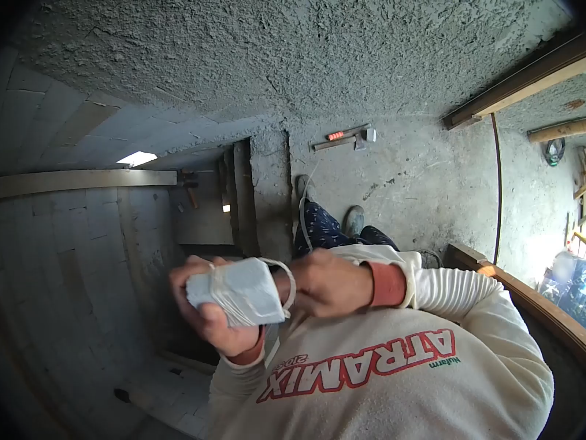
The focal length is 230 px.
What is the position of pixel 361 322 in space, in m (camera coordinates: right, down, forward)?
(0.091, 0.136, 0.269)

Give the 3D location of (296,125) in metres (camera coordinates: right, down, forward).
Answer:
(0.018, -0.591, 1.332)

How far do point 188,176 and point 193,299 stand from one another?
8.347 ft

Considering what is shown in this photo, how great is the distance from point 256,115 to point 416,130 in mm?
995

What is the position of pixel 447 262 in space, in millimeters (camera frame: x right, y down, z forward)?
(885, 240, 1053)

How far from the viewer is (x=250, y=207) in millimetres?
1578

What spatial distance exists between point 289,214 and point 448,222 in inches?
42.23

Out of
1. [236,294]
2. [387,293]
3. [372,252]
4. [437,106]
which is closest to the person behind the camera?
[236,294]

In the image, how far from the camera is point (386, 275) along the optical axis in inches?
10.59

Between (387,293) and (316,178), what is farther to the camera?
(316,178)

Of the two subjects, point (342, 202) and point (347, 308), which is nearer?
point (347, 308)

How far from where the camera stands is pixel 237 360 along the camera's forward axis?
10.56 inches

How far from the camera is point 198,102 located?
0.863m

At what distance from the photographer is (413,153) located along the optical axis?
122.8 centimetres

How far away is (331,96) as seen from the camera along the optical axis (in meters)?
0.967

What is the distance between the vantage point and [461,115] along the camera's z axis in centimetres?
93.5

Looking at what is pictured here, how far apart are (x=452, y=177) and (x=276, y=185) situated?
3.895 ft

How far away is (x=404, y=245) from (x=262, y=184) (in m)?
1.020

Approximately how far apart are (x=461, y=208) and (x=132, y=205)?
3.023 metres

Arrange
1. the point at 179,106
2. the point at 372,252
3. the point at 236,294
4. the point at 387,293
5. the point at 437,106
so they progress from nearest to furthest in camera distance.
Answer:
the point at 236,294
the point at 387,293
the point at 372,252
the point at 179,106
the point at 437,106

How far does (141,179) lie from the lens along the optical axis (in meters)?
1.717

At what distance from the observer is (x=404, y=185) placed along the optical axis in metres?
1.268
